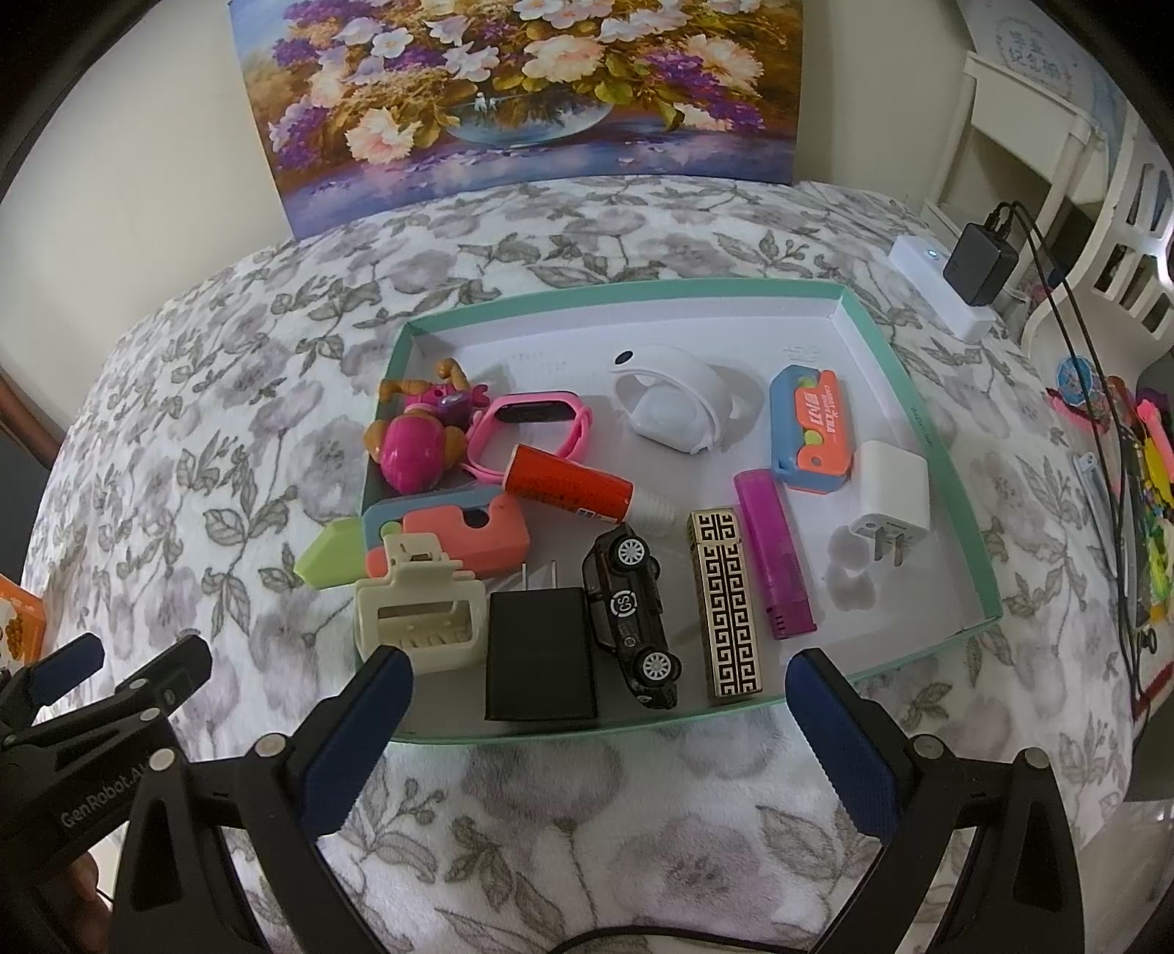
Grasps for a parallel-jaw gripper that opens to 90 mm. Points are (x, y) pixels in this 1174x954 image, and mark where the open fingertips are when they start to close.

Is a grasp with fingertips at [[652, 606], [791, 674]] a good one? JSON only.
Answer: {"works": false, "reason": "blocked"}

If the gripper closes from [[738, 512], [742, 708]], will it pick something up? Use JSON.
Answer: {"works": true}

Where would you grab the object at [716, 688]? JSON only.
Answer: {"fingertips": [[682, 517], [747, 705]]}

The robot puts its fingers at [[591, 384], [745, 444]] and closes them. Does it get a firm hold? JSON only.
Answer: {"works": true}

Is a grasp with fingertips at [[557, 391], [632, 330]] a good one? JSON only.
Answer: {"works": false, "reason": "misses"}

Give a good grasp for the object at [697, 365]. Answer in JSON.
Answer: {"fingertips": [[600, 410], [734, 401]]}

